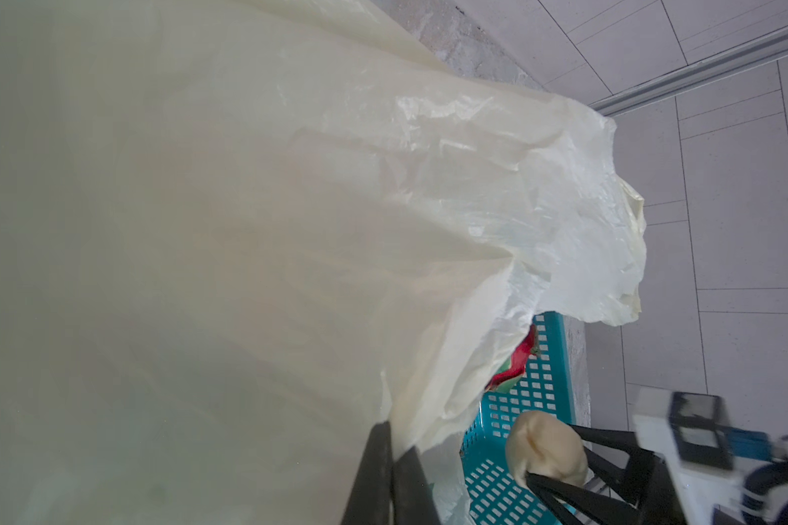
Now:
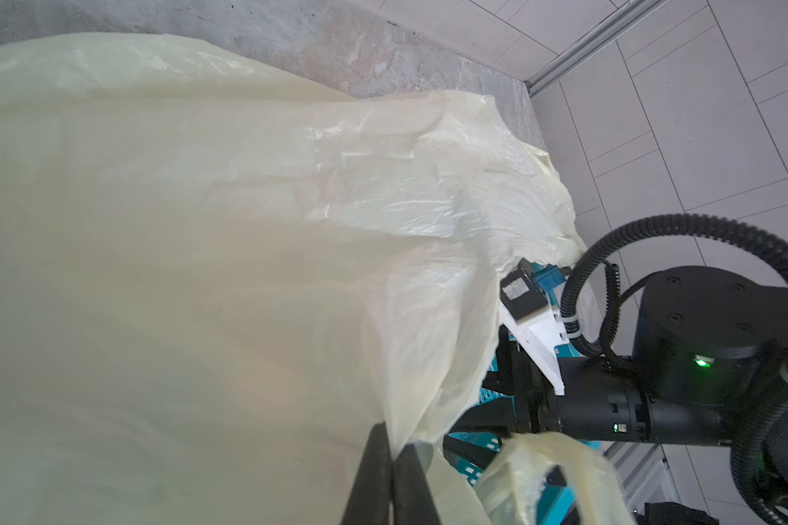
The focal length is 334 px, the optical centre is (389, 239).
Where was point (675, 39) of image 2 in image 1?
[736, 114]
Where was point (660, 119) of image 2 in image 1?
[697, 190]
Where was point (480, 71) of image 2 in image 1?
[533, 88]
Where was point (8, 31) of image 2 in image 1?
out of view
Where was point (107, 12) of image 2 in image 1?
out of view
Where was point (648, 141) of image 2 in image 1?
[678, 209]
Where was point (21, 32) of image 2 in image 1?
out of view
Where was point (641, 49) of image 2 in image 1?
[698, 113]
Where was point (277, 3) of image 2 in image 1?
out of view
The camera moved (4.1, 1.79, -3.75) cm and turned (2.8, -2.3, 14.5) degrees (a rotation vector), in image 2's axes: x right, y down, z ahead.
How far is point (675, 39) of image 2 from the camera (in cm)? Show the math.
Same point in image 1: (736, 114)
Lens distortion: small, but non-square pixels can throw off triangulation
Depth by eye ≈ 62.8 cm
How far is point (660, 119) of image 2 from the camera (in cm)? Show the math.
Same point in image 1: (697, 190)
Lens distortion: small
Without the rotation = (697, 190) rotated by (-2.8, 2.3, -14.5) degrees = (698, 126)
Parallax in x = 698 - 660 = 38 px
Pixels from centre = 698 - 389 = 309 px
Depth = (focal length * move right - pixels from centre * move ahead) / parallax = (334 * 4.1 - 309 * (-3.75)) / 38 = (1369.4 - (-1158.75)) / 38 = 2528.15 / 38 = 66.5 cm
